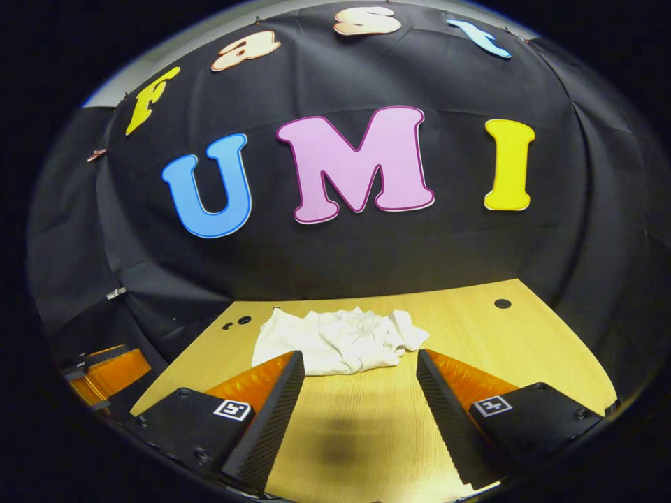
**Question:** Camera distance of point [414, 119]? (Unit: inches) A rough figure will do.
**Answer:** 18

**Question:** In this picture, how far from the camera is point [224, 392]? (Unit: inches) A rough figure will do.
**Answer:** 3

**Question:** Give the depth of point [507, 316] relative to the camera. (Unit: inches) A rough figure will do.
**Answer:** 18

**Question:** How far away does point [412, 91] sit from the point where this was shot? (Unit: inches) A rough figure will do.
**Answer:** 16

